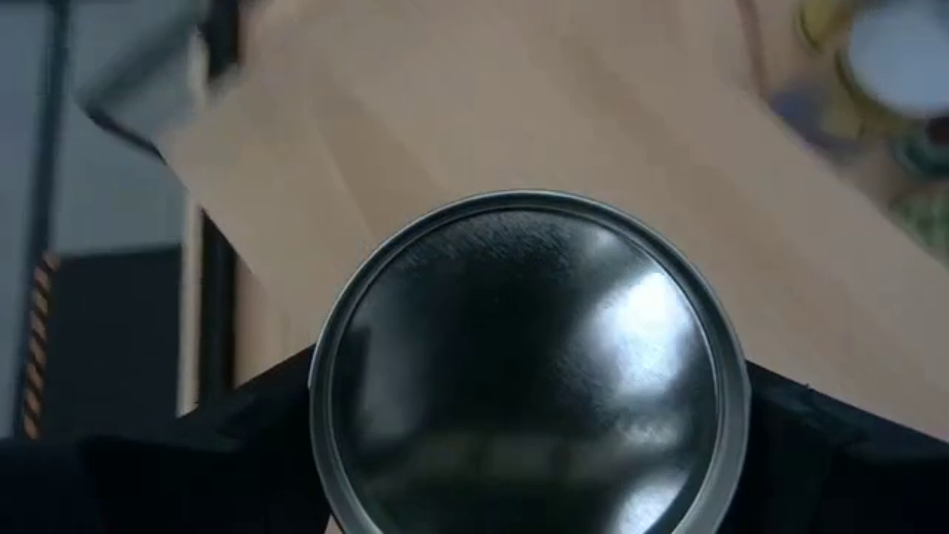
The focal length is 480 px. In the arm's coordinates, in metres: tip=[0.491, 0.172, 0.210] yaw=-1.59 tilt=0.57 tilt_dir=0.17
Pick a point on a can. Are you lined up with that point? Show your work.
Can: at (528, 370)
Where the gripper would land: (522, 355)
Offset right in the image ≈ 0.002 m
Offset up in the image ≈ -0.003 m
Image right, in the arm's axes = (cos(yaw), sin(yaw)) = (cos(-1.59), sin(-1.59)) = (-0.019, -1.000)
Image up, in the arm's axes = (-sin(yaw), cos(yaw)) = (1.000, -0.019)
Move = offset right * image right + offset up * image up = 0.002 * (-0.019, -1.000) + (-0.003) * (1.000, -0.019) = (-0.003, -0.002) m
Target = tip + move = (0.491, 0.172) + (-0.003, -0.002) = (0.488, 0.170) m
Distance to move = sqrt((-0.003)^2 + (-0.002)^2) = 0.004 m
Lined up (within 0.02 m)? 0.004 < 0.02, so yes
